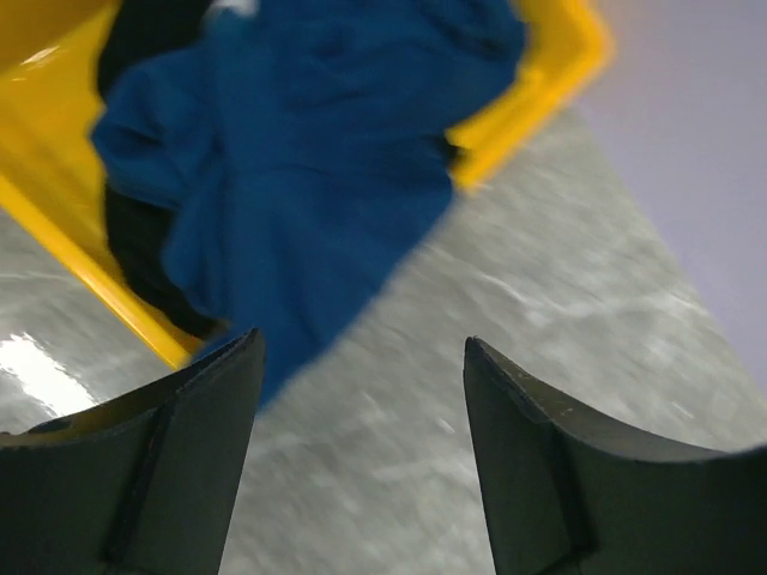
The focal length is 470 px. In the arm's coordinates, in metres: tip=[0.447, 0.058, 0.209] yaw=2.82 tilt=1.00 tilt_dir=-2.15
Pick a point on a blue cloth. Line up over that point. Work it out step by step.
Blue cloth: at (289, 132)
Where the gripper would land: (291, 335)
Gap right in the picture ≈ -0.006 m
Gap up in the picture ≈ 0.111 m
Picture right, in the arm's axes = (cos(yaw), sin(yaw)) = (cos(2.82), sin(2.82)) = (-0.949, 0.316)
Picture up, in the arm's axes = (-sin(yaw), cos(yaw)) = (-0.316, -0.949)
Move = gap right × picture right + gap up × picture up = -0.006 × (-0.949, 0.316) + 0.111 × (-0.316, -0.949) = (-0.029, -0.107) m
Target = tip + move = (0.447, 0.058) + (-0.029, -0.107) = (0.418, -0.049) m
Length of the move = √((-0.029)² + (-0.107)²) = 0.111 m
Lined up before moving (within 0.02 m)? 0.111 ≥ 0.02, so no
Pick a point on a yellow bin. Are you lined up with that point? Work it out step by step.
Yellow bin: at (52, 38)
Where the gripper would land: (291, 335)
Gap right in the picture ≈ -0.134 m
Gap up in the picture ≈ 0.170 m
Picture right, in the arm's axes = (cos(yaw), sin(yaw)) = (cos(2.82), sin(2.82)) = (-0.949, 0.316)
Picture up, in the arm's axes = (-sin(yaw), cos(yaw)) = (-0.316, -0.949)
Move = gap right × picture right + gap up × picture up = -0.134 × (-0.949, 0.316) + 0.170 × (-0.316, -0.949) = (0.073, -0.204) m
Target = tip + move = (0.447, 0.058) + (0.073, -0.204) = (0.520, -0.146) m
Length of the move = √(0.073² + (-0.204)²) = 0.217 m
Lined up (within 0.02 m)? 0.217 ≥ 0.02, so no
